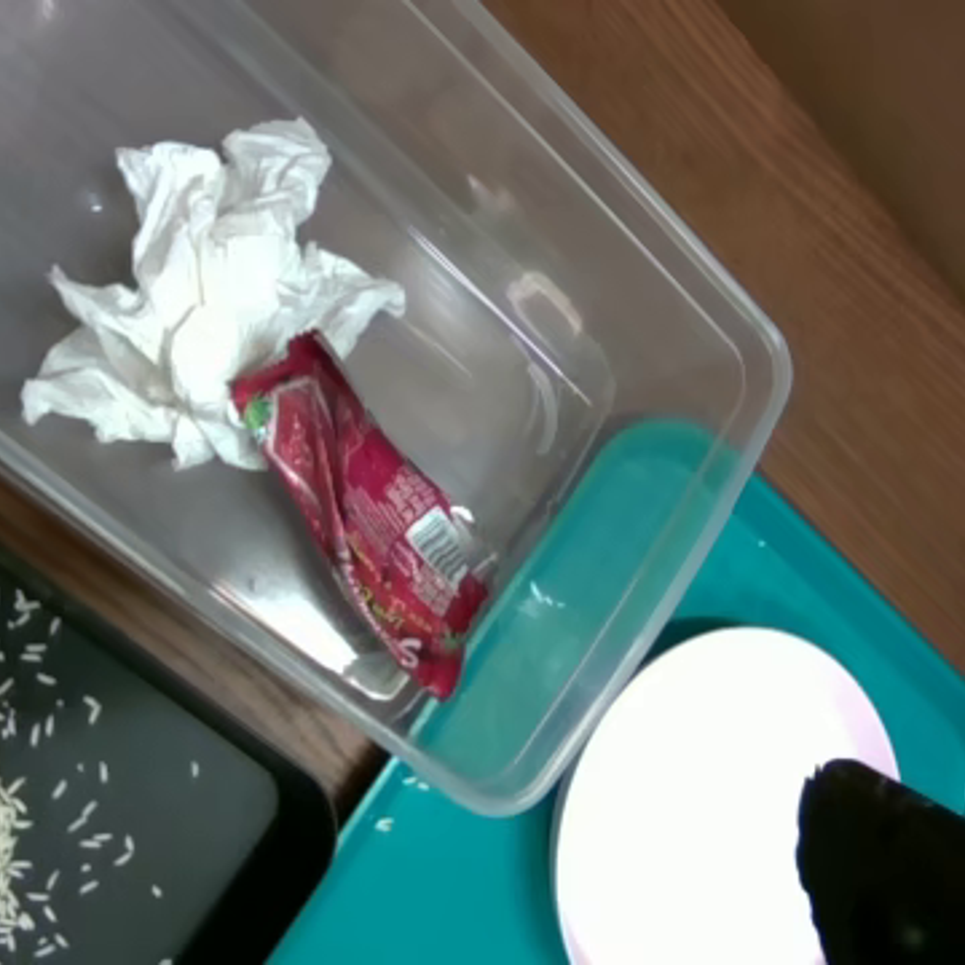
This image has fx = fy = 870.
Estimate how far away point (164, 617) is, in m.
0.31
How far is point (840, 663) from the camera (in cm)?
42.4
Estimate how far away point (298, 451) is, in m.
0.29
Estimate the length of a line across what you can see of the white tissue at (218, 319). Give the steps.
Actual size: about 12.3 cm
Edges: (177, 458), (279, 122)
Apparent size = sqrt((279 - 177)^2 + (458 - 122)^2) = 351 px
